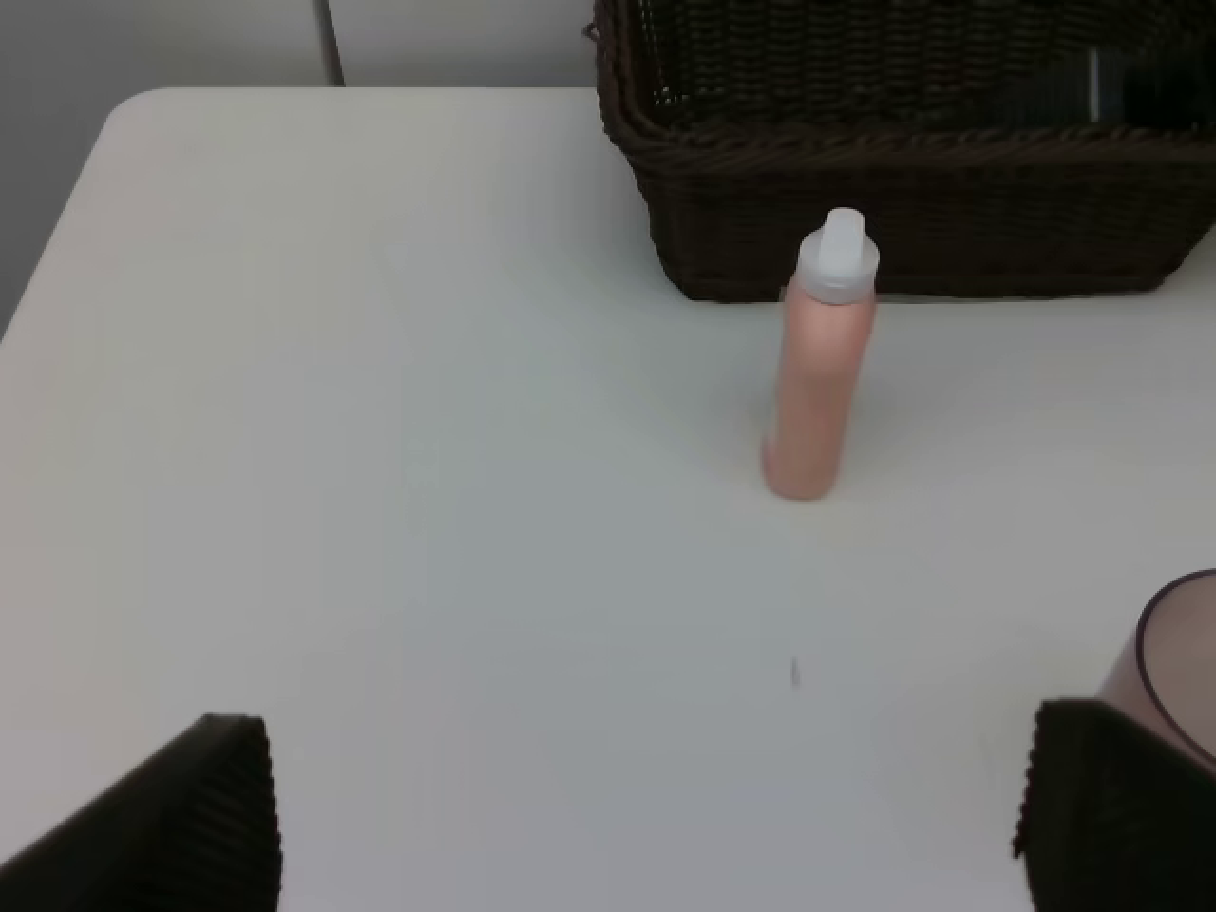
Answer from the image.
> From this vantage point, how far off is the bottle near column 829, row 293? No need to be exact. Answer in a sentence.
From where the picture was taken, the bottle near column 829, row 293 is about 39 cm away.
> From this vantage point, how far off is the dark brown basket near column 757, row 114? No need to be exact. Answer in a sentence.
From where the picture was taken, the dark brown basket near column 757, row 114 is about 62 cm away.
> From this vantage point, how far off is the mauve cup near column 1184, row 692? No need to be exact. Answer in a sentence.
From where the picture was taken, the mauve cup near column 1184, row 692 is about 33 cm away.
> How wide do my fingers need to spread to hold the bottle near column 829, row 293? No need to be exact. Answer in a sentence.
The true width of the bottle near column 829, row 293 is 3 cm.
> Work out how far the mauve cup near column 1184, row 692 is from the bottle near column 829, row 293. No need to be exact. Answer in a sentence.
The estimated distance from the bottle near column 829, row 293 to the mauve cup near column 1184, row 692 is 16 cm.
